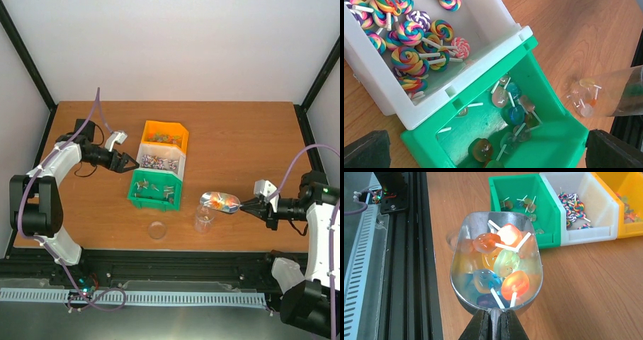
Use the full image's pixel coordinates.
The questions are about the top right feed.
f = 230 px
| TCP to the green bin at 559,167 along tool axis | 3 inches |
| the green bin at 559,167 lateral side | right |
